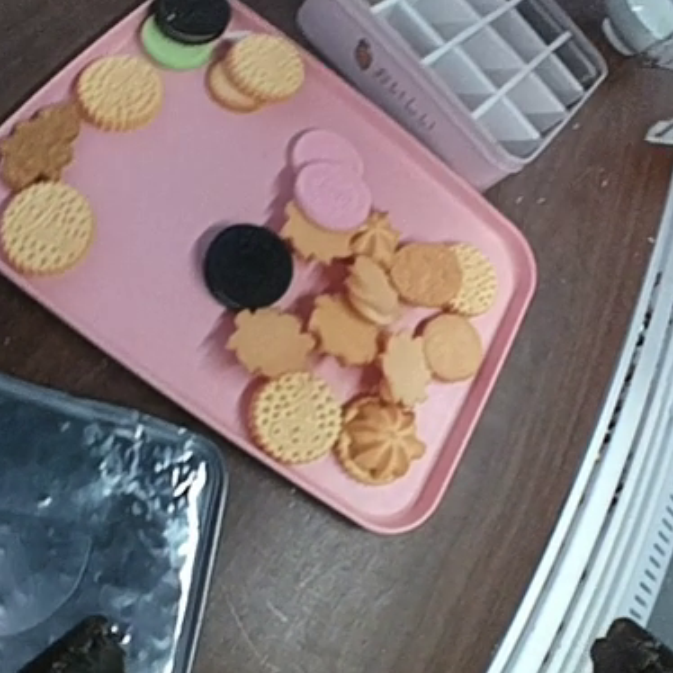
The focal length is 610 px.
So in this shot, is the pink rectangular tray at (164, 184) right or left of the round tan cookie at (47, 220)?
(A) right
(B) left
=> (A) right
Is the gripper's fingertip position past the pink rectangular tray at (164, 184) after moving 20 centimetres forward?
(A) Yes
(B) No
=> (B) No
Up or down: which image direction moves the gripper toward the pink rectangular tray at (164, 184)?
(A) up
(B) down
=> (A) up
